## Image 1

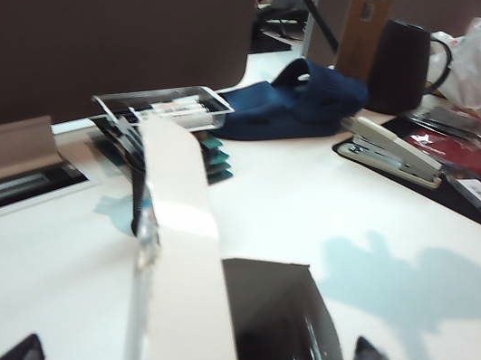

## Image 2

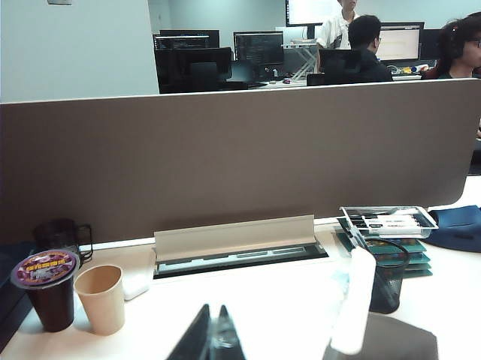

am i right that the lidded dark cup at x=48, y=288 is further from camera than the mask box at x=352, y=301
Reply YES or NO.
YES.
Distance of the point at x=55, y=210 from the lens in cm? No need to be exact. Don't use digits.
Seventy-three centimetres.
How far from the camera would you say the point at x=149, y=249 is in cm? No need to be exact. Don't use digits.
Seventy-nine centimetres.
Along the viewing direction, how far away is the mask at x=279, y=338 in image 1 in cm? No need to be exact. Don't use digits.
Twenty centimetres.
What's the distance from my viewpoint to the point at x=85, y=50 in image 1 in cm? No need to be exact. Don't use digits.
Fifty-nine centimetres.
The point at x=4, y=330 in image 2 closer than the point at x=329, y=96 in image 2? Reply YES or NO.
YES.
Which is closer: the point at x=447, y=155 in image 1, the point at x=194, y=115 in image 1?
The point at x=194, y=115 in image 1.
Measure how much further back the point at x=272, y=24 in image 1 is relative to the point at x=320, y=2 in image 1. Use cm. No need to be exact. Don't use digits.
Fifty-one centimetres.
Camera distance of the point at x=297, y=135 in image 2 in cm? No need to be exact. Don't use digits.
Seventy-five centimetres.
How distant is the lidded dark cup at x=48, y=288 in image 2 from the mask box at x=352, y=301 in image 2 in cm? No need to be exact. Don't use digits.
Forty-five centimetres.
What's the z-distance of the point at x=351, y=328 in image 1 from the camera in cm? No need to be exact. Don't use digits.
Thirty-nine centimetres.
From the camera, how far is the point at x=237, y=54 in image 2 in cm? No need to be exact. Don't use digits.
Three hundred sixty centimetres.
